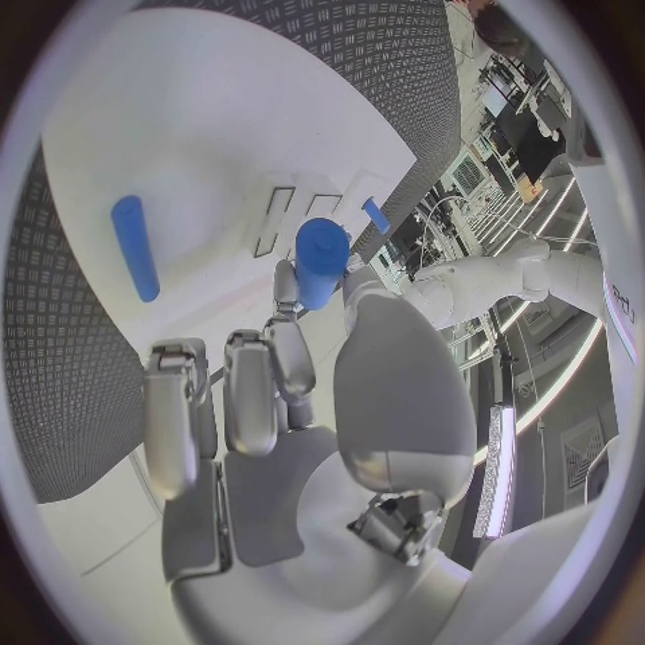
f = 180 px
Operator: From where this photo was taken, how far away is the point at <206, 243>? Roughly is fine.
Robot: In this image, the depth of the point at <206, 243> is roughly 106mm.
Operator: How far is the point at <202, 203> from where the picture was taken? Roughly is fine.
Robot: The depth of the point at <202, 203> is 83mm.
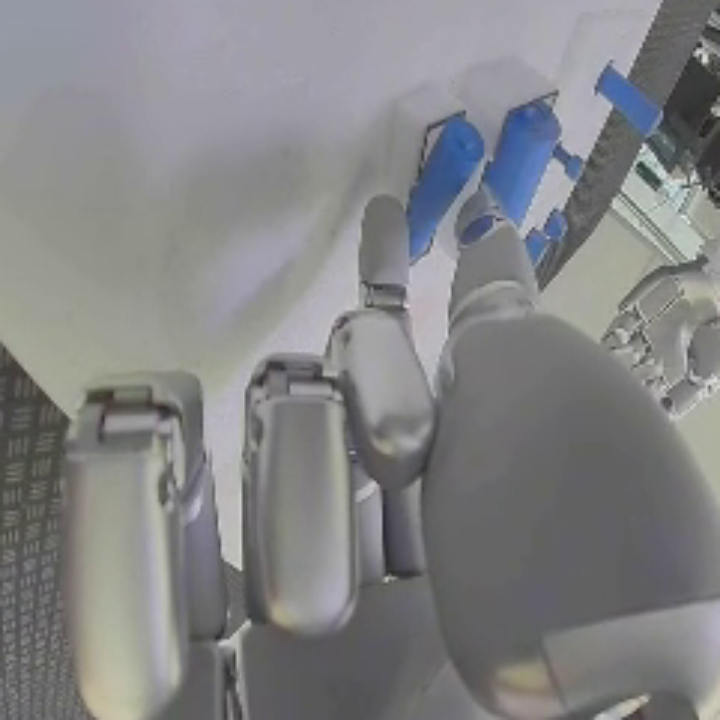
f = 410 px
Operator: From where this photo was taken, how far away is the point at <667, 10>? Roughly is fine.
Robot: In this image, the depth of the point at <667, 10> is roughly 225mm.
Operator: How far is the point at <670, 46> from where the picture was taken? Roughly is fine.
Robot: The depth of the point at <670, 46> is 294mm.
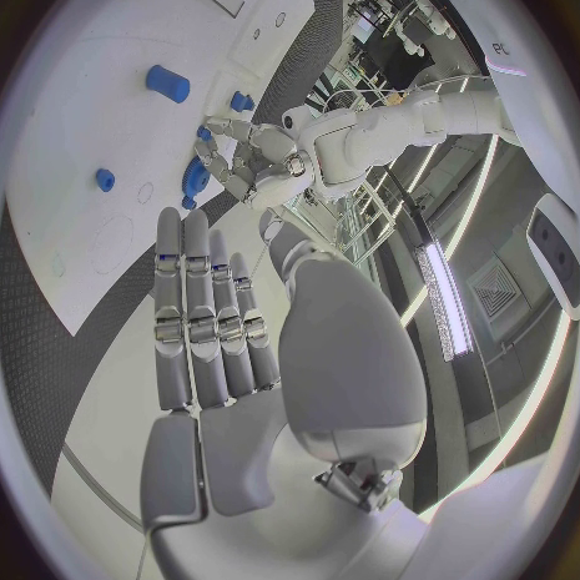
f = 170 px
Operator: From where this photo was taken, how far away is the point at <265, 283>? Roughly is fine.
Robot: In this image, the depth of the point at <265, 283> is roughly 1004mm.
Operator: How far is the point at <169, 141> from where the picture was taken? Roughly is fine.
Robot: The depth of the point at <169, 141> is 137mm.
